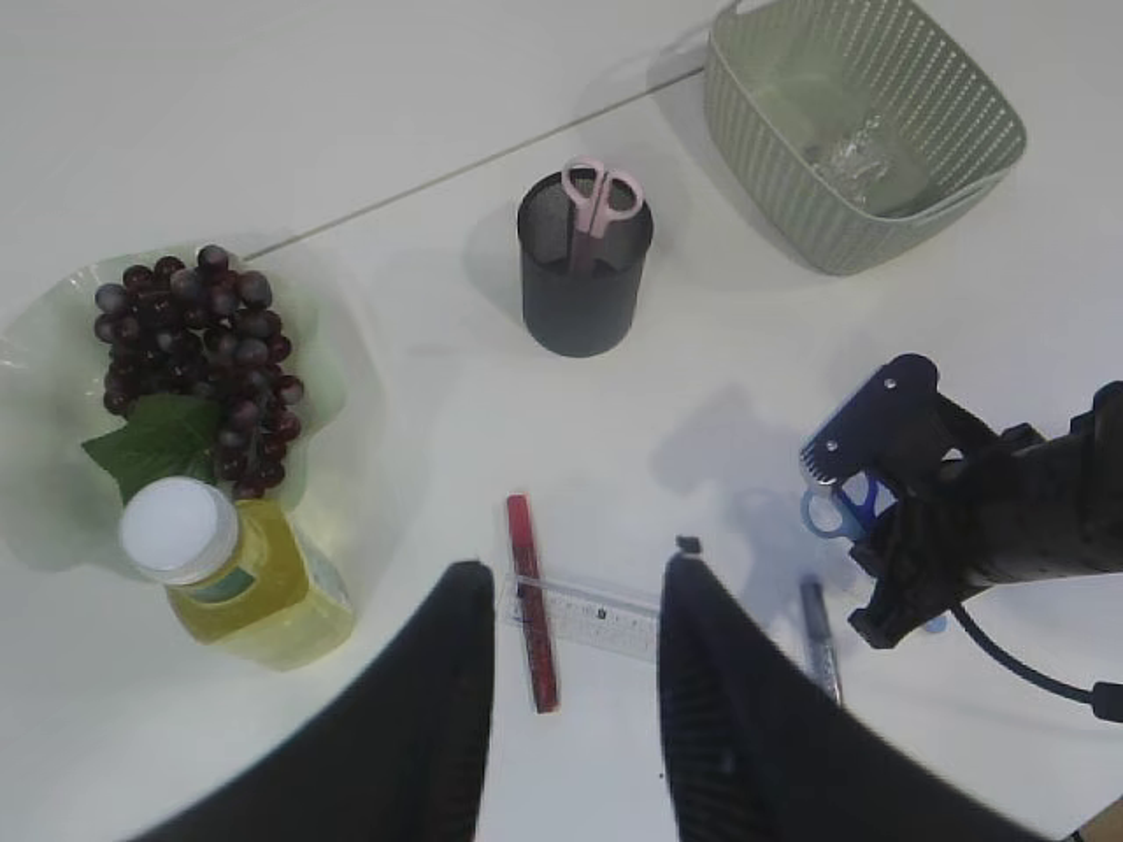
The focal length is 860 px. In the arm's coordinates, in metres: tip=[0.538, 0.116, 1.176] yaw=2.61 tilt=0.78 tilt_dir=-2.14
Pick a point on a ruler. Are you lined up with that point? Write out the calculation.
Ruler: at (590, 618)
Where the gripper would land if lowered vertically: (545, 738)
Error right in the image ~ 0.027 m
Error up in the image ~ 0.067 m
Image right, in the arm's axes = (cos(yaw), sin(yaw)) = (cos(2.61), sin(2.61)) = (-0.862, 0.507)
Image up, in the arm's axes = (-sin(yaw), cos(yaw)) = (-0.507, -0.862)
Move = error right * image right + error up * image up = 0.027 * (-0.862, 0.507) + 0.067 * (-0.507, -0.862) = (-0.057, -0.044) m
New position = tip + move = (0.538, 0.116) + (-0.057, -0.044) = (0.481, 0.072) m
Distance to move = sqrt((-0.057)**2 + (-0.044)**2) = 0.072 m
Lined up (within 0.02 m)? 0.072 >= 0.02, so no
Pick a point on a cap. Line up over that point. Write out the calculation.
Cap: at (178, 530)
Where the gripper would land if lowered vertically: (545, 738)
Error right in the image ~ -0.146 m
Error up in the image ~ 0.066 m
Image right, in the arm's axes = (cos(yaw), sin(yaw)) = (cos(2.61), sin(2.61)) = (-0.862, 0.507)
Image up, in the arm's axes = (-sin(yaw), cos(yaw)) = (-0.507, -0.862)
Move = error right * image right + error up * image up = -0.146 * (-0.862, 0.507) + 0.066 * (-0.507, -0.862) = (0.092, -0.131) m
New position = tip + move = (0.538, 0.116) + (0.092, -0.131) = (0.630, -0.015) m
Distance to move = sqrt(0.092**2 + (-0.131)**2) = 0.160 m
Lined up before the move (within 0.02 m)? 0.160 >= 0.02, so no
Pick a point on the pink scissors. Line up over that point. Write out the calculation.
Pink scissors: at (599, 214)
Where the gripper would land if lowered vertically: (545, 738)
Error right in the image ~ 0.029 m
Error up in the image ~ 0.304 m
Image right, in the arm's axes = (cos(yaw), sin(yaw)) = (cos(2.61), sin(2.61)) = (-0.862, 0.507)
Image up, in the arm's axes = (-sin(yaw), cos(yaw)) = (-0.507, -0.862)
Move = error right * image right + error up * image up = 0.029 * (-0.862, 0.507) + 0.304 * (-0.507, -0.862) = (-0.179, -0.247) m
New position = tip + move = (0.538, 0.116) + (-0.179, -0.247) = (0.359, -0.131) m
Distance to move = sqrt((-0.179)**2 + (-0.247)**2) = 0.305 m
Lined up before the move (within 0.02 m)? 0.305 >= 0.02, so no
